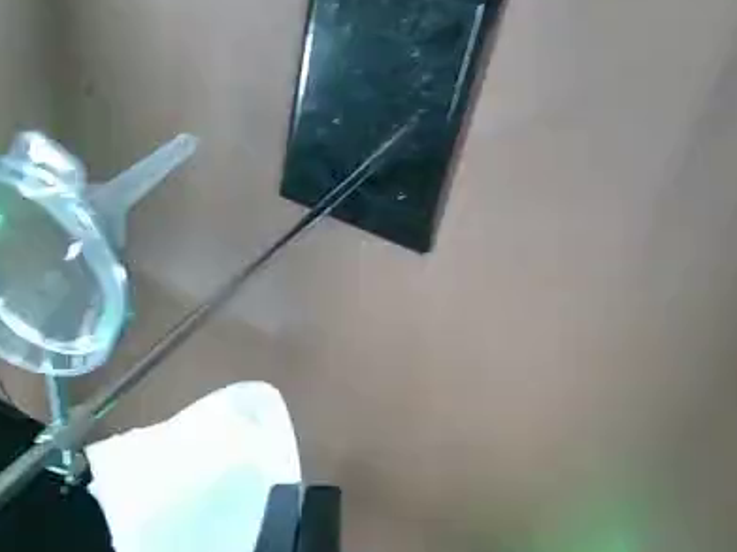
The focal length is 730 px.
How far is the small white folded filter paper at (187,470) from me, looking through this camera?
The scene depth at the small white folded filter paper at (187,470) is 6.7 inches.
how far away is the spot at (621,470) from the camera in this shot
The camera is separated from the spot at (621,470) by 24.0 inches.
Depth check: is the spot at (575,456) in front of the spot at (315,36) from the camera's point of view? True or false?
False.
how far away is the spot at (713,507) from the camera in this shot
The range from the camera to the spot at (713,507) is 23.3 inches.
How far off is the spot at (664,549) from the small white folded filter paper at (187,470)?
Measured point to point, the small white folded filter paper at (187,470) and the spot at (664,549) are 22.9 inches apart.
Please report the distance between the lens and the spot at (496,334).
Looking through the camera, the spot at (496,334) is about 23.3 inches away.
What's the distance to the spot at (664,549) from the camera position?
Measured from the camera, the spot at (664,549) is 24.9 inches away.
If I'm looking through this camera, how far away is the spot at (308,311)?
From where the picture was taken, the spot at (308,311) is about 26.1 inches away.
